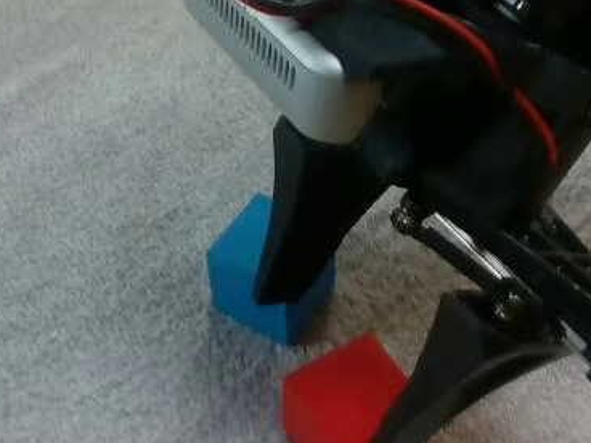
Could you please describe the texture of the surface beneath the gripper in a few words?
Soft, fuzzy, carpet-like

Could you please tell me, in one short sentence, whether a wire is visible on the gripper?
Yes, a wire is visible on the gripper.

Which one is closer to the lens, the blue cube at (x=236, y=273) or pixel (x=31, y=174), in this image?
The blue cube at (x=236, y=273).

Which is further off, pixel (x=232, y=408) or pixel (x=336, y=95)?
Pixel (x=232, y=408).

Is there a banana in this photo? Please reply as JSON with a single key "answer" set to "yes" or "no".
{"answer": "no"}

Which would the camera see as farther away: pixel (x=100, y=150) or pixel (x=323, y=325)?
Pixel (x=100, y=150).

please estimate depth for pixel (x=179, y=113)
49.3 cm.

